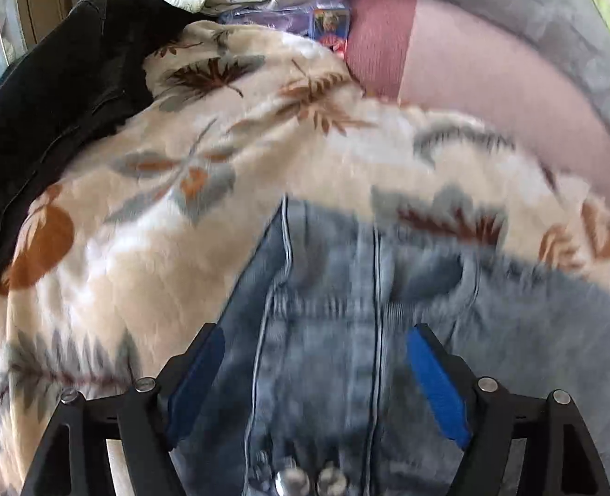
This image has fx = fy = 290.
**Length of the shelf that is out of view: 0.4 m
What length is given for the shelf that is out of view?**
The shelf's length is given as 0.4 m.

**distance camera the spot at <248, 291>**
16.7cm

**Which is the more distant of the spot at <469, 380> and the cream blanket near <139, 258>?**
the cream blanket near <139, 258>

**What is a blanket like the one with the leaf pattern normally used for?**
It is normally used to keep someone warm, such as on a bed or sofa.

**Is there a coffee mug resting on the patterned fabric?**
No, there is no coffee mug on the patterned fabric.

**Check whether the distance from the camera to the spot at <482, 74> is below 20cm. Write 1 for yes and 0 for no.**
0

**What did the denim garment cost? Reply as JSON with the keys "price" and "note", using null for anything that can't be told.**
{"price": null, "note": "The photo doesn't show what the denim garment cost."}

